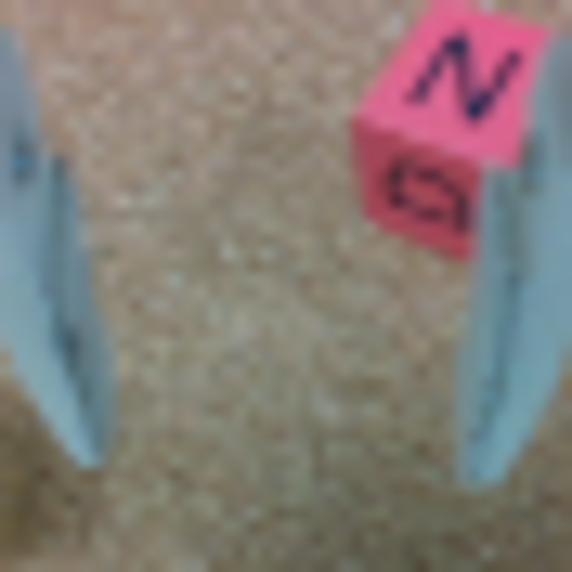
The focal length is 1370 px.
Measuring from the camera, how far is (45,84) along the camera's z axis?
0.335 meters

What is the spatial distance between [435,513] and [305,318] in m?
0.053

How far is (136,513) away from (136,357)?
0.036 metres

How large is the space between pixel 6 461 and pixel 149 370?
35 mm

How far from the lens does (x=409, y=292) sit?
28.9 cm

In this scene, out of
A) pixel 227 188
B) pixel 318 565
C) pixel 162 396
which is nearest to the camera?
pixel 318 565

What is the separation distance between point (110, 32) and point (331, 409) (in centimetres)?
12.2

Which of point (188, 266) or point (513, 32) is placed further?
point (188, 266)

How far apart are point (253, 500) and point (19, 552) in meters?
0.047

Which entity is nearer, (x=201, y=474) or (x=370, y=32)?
(x=201, y=474)

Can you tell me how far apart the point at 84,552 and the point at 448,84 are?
0.115 metres

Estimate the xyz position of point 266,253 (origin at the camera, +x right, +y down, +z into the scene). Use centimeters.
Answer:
(-0.4, -0.7, 30.0)

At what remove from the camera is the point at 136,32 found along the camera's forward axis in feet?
1.121

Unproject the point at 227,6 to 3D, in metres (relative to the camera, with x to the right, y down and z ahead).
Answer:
(-0.014, -0.068, 0.343)

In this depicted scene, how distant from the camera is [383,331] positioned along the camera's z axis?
285 millimetres

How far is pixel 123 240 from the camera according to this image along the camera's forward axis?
30.6 centimetres

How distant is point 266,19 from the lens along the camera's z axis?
33.9 cm

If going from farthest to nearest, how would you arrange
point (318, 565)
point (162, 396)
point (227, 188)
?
point (227, 188), point (162, 396), point (318, 565)

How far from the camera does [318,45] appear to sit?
13.08 inches

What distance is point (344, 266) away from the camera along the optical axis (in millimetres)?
295

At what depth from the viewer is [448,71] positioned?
27.0 centimetres

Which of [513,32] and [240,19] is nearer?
[513,32]

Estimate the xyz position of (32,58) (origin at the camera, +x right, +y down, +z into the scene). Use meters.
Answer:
(-0.062, -0.055, 0.341)
